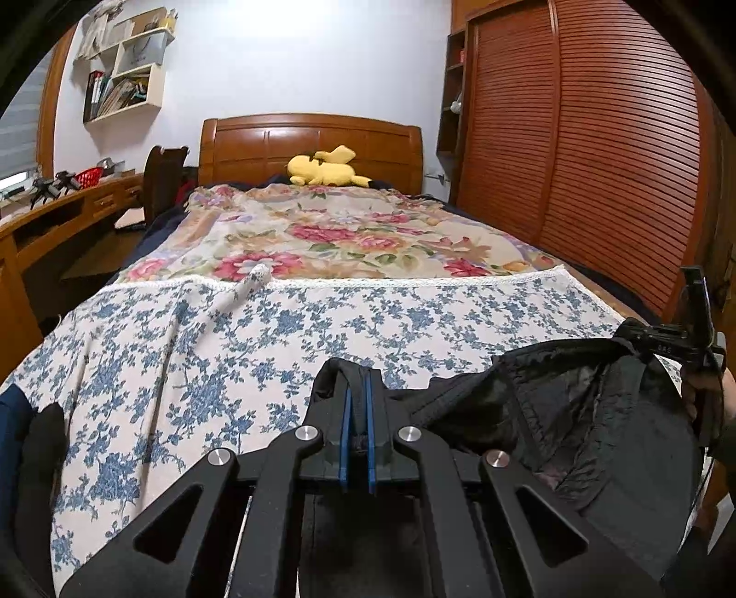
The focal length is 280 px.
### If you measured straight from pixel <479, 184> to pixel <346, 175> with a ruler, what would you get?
0.74 m

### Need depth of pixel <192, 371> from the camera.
0.32 m

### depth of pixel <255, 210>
1.10 m

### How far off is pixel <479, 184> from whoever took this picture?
1.34 m

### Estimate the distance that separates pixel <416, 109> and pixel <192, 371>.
2.04 m

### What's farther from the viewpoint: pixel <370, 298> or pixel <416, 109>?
Pixel <416, 109>

